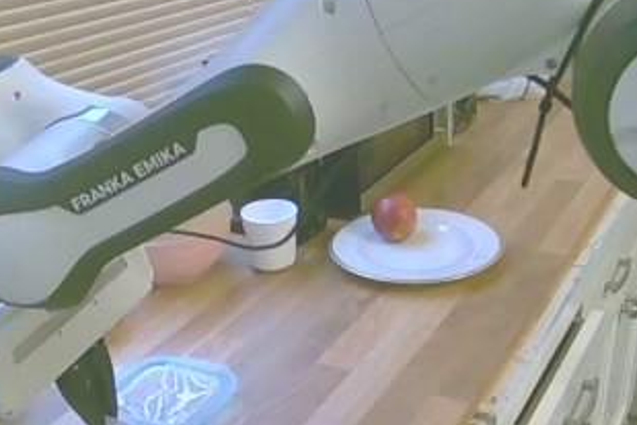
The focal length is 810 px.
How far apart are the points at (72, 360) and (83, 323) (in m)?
0.035
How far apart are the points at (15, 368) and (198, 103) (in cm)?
32.0
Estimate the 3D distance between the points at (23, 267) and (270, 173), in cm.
16.7
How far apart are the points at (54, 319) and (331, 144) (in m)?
0.333
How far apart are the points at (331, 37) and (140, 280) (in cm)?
39.6
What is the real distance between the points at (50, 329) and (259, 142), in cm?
32.5
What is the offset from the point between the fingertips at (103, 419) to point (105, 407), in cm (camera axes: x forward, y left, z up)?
-1.2, -0.5, 1.4
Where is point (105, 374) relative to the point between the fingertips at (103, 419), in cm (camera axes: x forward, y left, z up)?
-2.5, -0.8, 4.6
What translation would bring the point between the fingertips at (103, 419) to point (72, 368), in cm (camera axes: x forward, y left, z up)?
-6.4, 1.1, 5.7
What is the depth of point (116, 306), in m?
0.734
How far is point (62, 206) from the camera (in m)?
0.474
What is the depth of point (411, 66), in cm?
42.6
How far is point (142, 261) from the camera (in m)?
0.753
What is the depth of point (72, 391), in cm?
73.2
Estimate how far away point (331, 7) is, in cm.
42.4
